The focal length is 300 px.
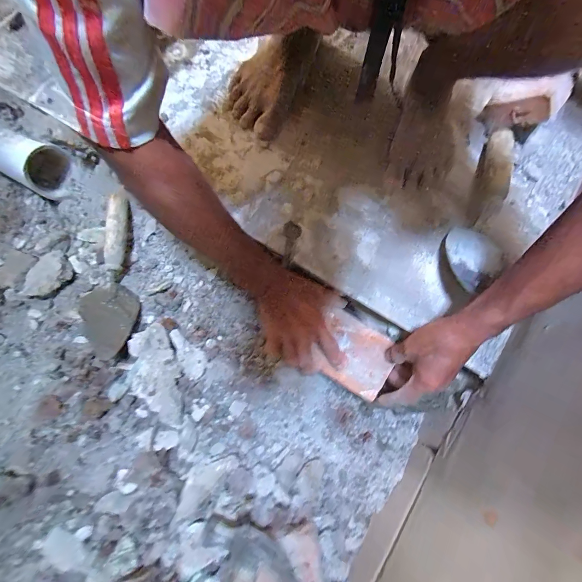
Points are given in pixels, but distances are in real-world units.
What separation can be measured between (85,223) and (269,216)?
0.36 metres

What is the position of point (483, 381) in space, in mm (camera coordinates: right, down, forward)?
(257, 121, 405)

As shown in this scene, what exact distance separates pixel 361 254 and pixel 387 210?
8.5cm

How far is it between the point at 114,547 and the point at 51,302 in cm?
36.8

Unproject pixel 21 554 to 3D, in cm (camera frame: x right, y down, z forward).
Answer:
(-37.1, 36.3, 41.7)

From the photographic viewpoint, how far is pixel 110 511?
417 mm

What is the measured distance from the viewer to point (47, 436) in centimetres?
46.3

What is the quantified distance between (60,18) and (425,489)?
54.3 centimetres

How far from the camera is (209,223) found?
0.38 m

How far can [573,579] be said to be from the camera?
201 millimetres

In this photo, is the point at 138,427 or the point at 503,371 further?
the point at 138,427

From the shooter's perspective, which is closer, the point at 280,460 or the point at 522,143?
the point at 280,460

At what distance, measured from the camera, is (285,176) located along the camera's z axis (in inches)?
18.04

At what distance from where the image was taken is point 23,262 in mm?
498

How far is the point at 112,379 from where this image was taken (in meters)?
0.47

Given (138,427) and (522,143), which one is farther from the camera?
(522,143)

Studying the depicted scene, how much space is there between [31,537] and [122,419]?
0.19 metres

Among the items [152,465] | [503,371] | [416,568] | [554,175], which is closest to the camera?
[416,568]

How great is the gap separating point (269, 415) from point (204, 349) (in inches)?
5.69

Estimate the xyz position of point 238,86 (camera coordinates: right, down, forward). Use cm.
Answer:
(-8.2, -32.3, 47.8)

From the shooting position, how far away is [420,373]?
35.6 centimetres

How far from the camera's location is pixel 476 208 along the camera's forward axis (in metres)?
0.45

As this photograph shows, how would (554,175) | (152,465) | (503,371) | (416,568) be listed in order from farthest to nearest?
(554,175) → (152,465) → (503,371) → (416,568)
